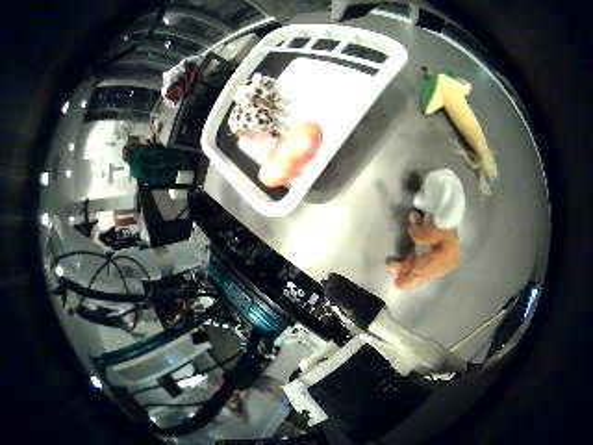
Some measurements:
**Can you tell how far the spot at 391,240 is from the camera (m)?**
roughly 0.231 meters

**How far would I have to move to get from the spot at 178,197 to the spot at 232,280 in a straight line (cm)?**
roughly 201.1 centimeters

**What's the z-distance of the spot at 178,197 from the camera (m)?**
roughly 1.648 meters

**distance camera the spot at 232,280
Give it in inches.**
roughly 14.9 inches

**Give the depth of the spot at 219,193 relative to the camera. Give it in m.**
roughly 0.458 meters

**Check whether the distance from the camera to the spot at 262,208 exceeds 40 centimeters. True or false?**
false

